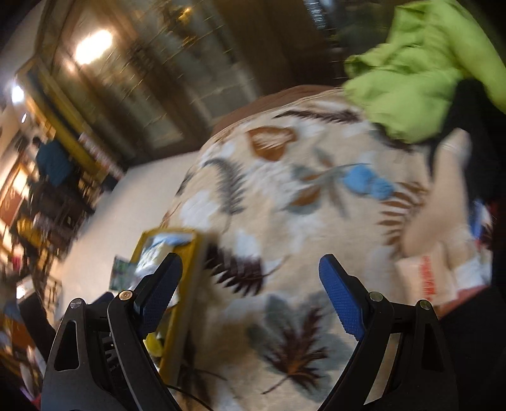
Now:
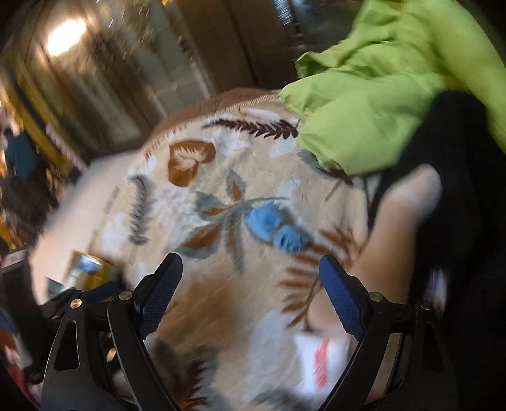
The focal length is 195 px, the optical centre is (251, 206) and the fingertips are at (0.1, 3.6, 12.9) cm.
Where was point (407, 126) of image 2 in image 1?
[442, 107]
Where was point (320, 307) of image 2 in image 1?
[413, 235]
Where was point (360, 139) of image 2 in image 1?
[417, 116]
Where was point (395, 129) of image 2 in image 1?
[436, 109]
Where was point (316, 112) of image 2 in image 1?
[377, 101]
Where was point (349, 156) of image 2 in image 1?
[412, 127]
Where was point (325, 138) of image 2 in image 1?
[396, 115]
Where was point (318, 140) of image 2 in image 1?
[390, 117]
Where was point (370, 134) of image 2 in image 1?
[422, 112]
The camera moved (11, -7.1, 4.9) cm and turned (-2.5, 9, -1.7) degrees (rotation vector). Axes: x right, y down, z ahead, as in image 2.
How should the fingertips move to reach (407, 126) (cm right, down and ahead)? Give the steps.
Match in image 1: (442, 107)
Lens distortion: too large to triangulate
Depth by eye ≈ 15.6 cm
Right of the camera ≈ 18.0 cm
Down from the camera ≈ -9.3 cm
From the fingertips = (right, down, depth) - fingertips = (18.0, -9.3, 15.6) - (0.1, 3.6, 12.9) = (17.9, -12.9, 2.7) cm
If I closed now, would that point be between the fingertips? no
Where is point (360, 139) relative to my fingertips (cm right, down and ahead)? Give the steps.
Match in image 1: (417, 116)
Lens distortion: too large to triangulate
Depth by eye ≈ 18.1 cm
Right of the camera ≈ 12.0 cm
Down from the camera ≈ -7.4 cm
From the fingertips = (right, down, depth) - fingertips = (12.0, -7.4, 18.1) - (0.1, 3.6, 12.9) = (11.9, -11.0, 5.2) cm
If I closed now, would that point be between the fingertips? no
